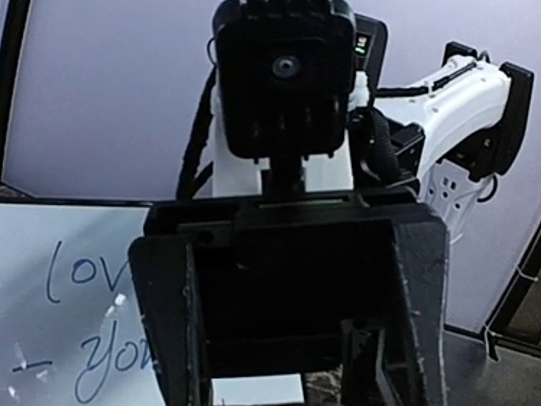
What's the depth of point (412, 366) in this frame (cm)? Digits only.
12.5
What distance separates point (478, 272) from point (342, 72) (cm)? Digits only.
78.5
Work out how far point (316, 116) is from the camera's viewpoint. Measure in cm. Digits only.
14.4
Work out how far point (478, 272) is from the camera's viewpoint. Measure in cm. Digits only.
81.9
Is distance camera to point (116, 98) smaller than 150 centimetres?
yes
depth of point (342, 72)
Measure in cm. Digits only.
13.2
